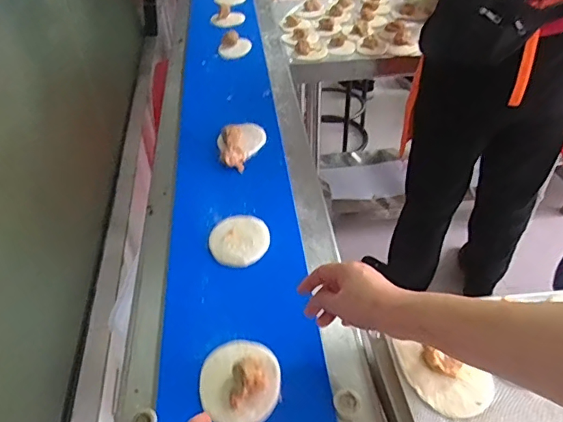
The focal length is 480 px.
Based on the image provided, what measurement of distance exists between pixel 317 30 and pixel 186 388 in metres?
1.200

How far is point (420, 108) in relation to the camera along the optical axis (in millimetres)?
1282

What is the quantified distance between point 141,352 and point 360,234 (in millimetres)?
1266

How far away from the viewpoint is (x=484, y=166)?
142.3 cm

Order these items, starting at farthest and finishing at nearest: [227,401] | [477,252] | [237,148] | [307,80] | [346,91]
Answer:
[346,91]
[477,252]
[307,80]
[237,148]
[227,401]

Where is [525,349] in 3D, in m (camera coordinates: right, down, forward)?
(0.174, 0.099, 0.355)

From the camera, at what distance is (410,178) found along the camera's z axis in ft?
4.663

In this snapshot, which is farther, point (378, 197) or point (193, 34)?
point (378, 197)

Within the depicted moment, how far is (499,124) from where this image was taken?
123.6 centimetres

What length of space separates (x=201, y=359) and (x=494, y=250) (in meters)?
1.298

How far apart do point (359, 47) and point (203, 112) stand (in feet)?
1.893

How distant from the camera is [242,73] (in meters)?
1.125

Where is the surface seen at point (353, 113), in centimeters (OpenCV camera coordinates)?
(35.0, -48.1, 237.1)

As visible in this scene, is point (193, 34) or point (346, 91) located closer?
point (193, 34)

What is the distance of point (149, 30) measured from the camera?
2310 millimetres

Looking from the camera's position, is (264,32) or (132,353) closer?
(132,353)

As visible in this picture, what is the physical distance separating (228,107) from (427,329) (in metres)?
0.717

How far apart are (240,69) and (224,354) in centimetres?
76.2

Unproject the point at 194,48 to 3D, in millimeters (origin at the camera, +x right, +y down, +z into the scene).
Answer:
(-227, -421, 1226)

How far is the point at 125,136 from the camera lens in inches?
66.43

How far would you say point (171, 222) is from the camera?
75.8 cm

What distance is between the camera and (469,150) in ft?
4.345

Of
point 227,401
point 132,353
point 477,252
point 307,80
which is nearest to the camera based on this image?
point 227,401
